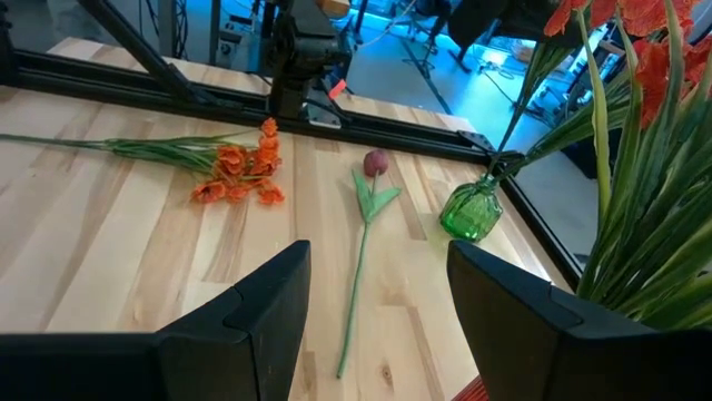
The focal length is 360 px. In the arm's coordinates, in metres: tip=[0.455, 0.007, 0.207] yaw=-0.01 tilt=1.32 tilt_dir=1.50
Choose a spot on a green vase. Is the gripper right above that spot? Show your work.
Green vase: pixel (473, 212)
Spot straight below the gripper: below the picture
Gap right in the picture ≈ 0.185 m
Gap up in the picture ≈ 0.282 m
Picture right, in the arm's axes = (cos(yaw), sin(yaw)) = (cos(-0.01), sin(-0.01)) = (1.000, -0.010)
Picture up, in the arm's axes = (-sin(yaw), cos(yaw)) = (0.010, 1.000)
Move = gap right · picture right + gap up · picture up = 0.185 · (1.000, -0.010) + 0.282 · (0.010, 1.000) = (0.188, 0.280) m
Goal = tip + move = (0.455, 0.007) + (0.188, 0.280) = (0.643, 0.287) m
Length of the move = √(0.188² + 0.280²) = 0.337 m
Lined up (within 0.02 m)? 0.337 ≥ 0.02, so no
